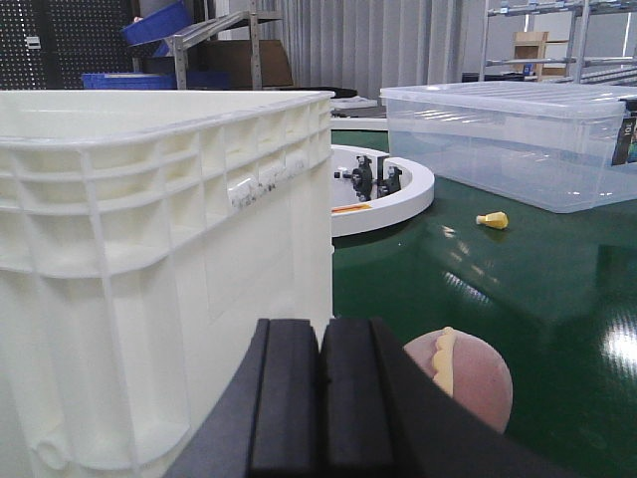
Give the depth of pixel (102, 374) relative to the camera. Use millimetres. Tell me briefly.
Looking through the camera, pixel (102, 374) is about 215mm away.

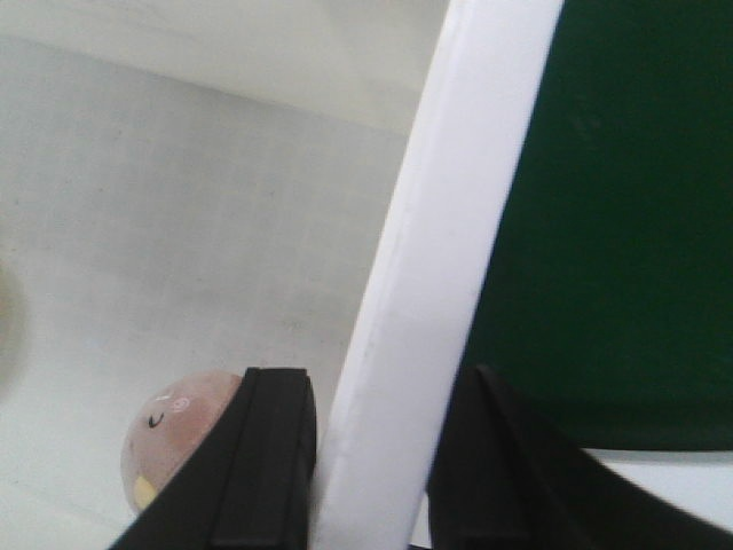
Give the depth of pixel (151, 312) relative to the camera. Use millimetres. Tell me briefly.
Looking through the camera, pixel (151, 312) is about 327mm away.

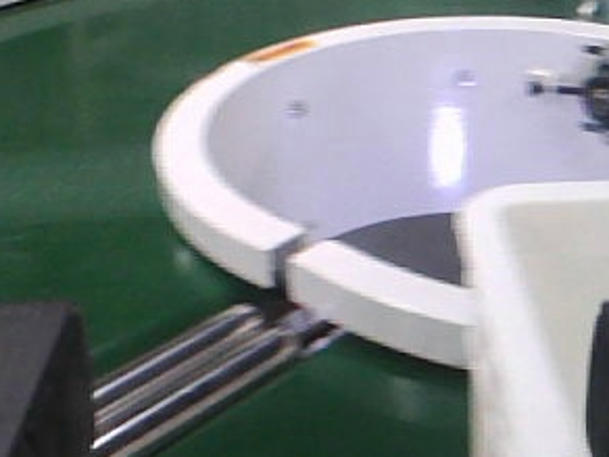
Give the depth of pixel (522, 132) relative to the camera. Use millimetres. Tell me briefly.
Looking through the camera, pixel (522, 132) is about 1154mm away.

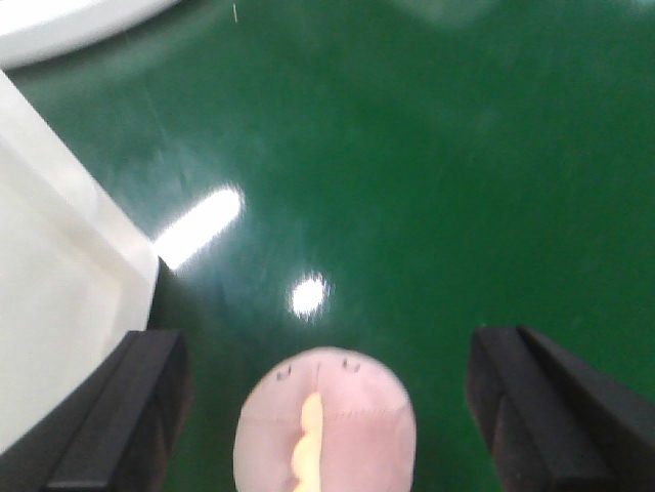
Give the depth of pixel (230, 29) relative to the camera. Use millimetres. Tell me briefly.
Looking through the camera, pixel (230, 29) is about 422mm away.

